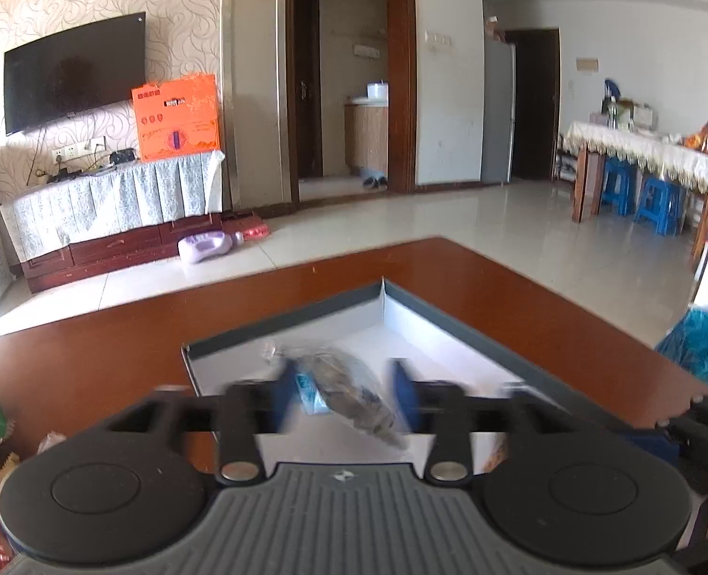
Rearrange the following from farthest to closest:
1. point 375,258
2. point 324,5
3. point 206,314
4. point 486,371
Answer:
point 324,5
point 375,258
point 206,314
point 486,371

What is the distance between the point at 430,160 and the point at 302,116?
1.457m

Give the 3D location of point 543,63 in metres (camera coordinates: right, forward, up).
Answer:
(2.521, 3.455, 2.930)

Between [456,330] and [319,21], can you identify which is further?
[319,21]

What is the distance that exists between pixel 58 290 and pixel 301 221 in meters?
1.481

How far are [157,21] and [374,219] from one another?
6.103ft

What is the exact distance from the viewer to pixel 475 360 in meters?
0.220

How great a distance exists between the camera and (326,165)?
3.585 metres

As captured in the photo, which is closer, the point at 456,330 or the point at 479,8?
the point at 456,330

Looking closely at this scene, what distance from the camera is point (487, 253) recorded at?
1.697m

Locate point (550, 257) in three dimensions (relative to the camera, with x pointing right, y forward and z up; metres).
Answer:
(1.046, 1.673, 0.157)

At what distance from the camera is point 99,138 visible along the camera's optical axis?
4.960 ft

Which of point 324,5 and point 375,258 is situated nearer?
point 375,258

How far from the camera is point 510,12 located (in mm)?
3538

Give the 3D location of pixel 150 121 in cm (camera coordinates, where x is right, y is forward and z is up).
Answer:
(-94.1, 131.1, 76.9)

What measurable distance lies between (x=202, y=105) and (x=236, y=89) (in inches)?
20.42

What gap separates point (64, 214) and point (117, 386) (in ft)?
5.433

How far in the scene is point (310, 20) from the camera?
9.243ft

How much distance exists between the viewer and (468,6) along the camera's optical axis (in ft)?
7.384

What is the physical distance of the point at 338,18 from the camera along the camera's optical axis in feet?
9.574

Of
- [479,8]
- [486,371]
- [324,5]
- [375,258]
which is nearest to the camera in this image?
[486,371]

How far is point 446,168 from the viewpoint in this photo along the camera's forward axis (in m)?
2.828

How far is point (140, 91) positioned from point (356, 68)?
2725 millimetres
